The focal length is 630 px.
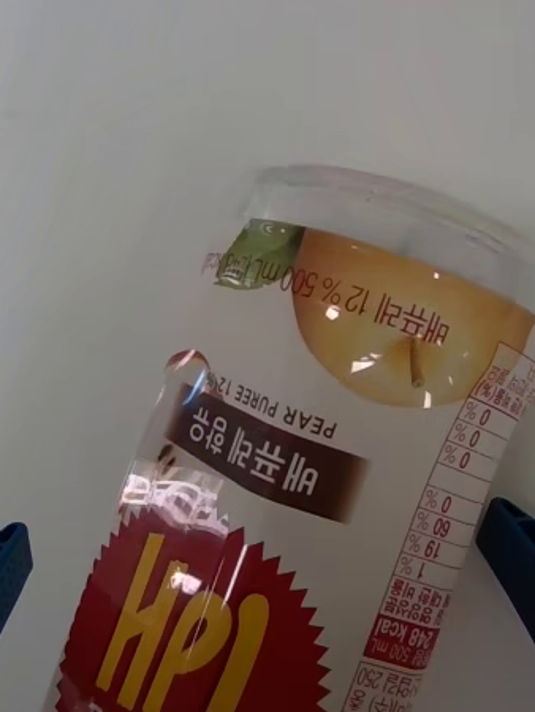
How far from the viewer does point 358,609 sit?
93 mm

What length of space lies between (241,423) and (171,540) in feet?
0.07

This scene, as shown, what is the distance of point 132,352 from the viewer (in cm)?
17.9

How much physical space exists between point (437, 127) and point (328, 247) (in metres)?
0.08

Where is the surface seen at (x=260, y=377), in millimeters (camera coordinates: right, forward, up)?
(-1, 95, -3)

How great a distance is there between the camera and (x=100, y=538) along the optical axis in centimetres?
17.4

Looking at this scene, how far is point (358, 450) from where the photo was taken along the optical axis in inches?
3.58

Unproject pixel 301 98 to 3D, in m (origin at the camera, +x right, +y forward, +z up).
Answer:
(0.009, 0.171, 0.071)

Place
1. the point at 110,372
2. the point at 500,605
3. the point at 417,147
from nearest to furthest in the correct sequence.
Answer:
1. the point at 500,605
2. the point at 417,147
3. the point at 110,372

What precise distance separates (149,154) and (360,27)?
69 mm

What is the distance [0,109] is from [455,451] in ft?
0.64

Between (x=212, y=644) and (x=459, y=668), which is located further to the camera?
(x=459, y=668)

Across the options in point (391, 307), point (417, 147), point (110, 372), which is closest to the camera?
point (391, 307)

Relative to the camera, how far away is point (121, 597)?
0.10 m

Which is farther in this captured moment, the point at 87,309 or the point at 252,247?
the point at 87,309

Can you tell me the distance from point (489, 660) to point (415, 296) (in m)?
0.09

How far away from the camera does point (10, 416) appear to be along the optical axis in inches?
7.54

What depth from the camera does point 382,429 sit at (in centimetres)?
9.1

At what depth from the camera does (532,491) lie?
138mm

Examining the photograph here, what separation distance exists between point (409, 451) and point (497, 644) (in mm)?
72

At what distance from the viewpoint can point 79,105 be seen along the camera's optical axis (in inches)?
7.85

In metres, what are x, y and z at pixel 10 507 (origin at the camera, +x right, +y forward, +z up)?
(-0.078, 0.187, -0.046)

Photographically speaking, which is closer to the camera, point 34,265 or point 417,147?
point 417,147
